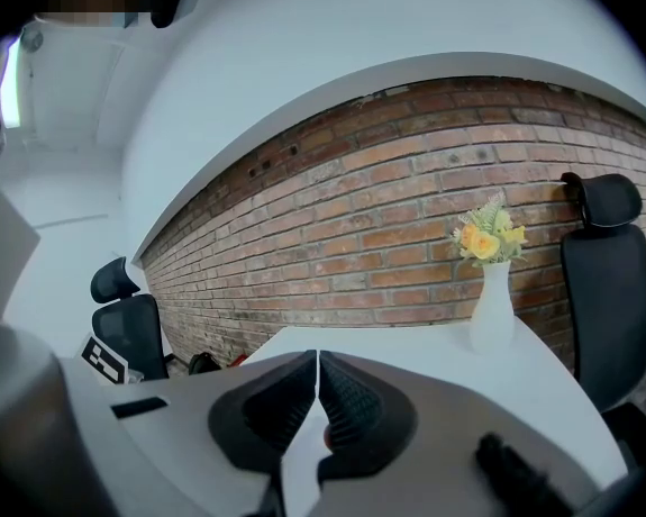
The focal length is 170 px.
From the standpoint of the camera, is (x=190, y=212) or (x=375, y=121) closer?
(x=375, y=121)

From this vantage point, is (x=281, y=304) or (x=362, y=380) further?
(x=281, y=304)

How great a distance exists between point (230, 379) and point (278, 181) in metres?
0.62

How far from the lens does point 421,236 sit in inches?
16.76

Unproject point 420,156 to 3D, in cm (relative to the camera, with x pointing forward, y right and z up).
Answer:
(39.1, 26.4, 27.6)

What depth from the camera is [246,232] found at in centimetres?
66.5

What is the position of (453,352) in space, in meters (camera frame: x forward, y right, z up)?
(0.310, 0.308, -0.215)

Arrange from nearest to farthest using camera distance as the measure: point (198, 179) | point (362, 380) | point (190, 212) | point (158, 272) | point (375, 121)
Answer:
1. point (362, 380)
2. point (375, 121)
3. point (198, 179)
4. point (190, 212)
5. point (158, 272)

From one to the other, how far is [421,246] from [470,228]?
18.5 cm

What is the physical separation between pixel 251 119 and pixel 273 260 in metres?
0.48

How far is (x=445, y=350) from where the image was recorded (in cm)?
32.7

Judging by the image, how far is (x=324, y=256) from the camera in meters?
0.55

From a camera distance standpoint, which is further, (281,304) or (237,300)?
(237,300)

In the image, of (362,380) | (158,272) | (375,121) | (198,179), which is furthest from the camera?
(158,272)

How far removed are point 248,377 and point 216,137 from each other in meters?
0.72

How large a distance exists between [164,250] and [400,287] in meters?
1.66

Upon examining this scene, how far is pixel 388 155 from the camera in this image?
422 mm

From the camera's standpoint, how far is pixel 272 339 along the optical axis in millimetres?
567

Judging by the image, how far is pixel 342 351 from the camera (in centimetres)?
43.6

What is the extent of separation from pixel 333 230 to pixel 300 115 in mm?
366

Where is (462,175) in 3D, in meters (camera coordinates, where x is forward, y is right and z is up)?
(0.357, 0.367, 0.221)

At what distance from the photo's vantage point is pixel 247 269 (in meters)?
0.70

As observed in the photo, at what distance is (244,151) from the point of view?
524 millimetres
